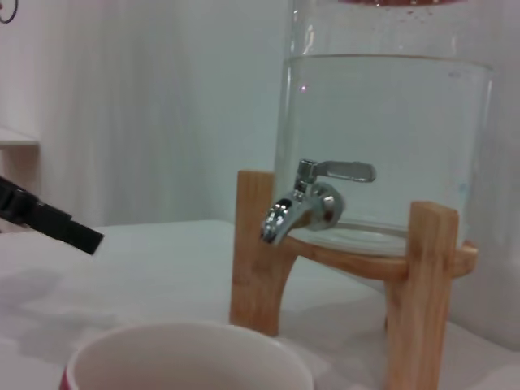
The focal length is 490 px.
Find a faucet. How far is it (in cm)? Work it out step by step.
Pixel: (313, 206)
Endpoints: (273, 243), (345, 161)
Apparent size = √((345 - 273)² + (243 - 161)²) = 109 px
Real size ≈ 6.6 cm
Distance from the camera = focal length · real size / apparent size = 490 · 6.6 / 109 = 29.7 cm
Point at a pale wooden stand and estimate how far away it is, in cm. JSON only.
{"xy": [418, 278], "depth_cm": 30.6}
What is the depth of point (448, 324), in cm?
49.1
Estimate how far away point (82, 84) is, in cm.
136.4
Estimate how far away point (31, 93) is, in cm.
179.5
